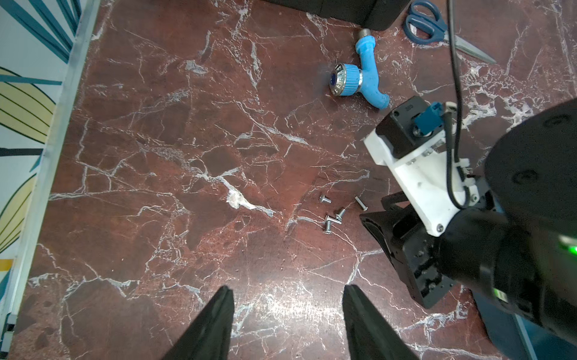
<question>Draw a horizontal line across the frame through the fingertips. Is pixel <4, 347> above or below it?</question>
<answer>below</answer>
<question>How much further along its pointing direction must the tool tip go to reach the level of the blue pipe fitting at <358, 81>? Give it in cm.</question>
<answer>23.9</answer>
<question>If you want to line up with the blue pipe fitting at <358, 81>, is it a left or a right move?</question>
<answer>right</answer>
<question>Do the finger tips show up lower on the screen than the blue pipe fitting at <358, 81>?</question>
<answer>yes</answer>
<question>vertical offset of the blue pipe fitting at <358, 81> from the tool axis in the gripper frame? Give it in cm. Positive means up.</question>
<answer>7.6</answer>
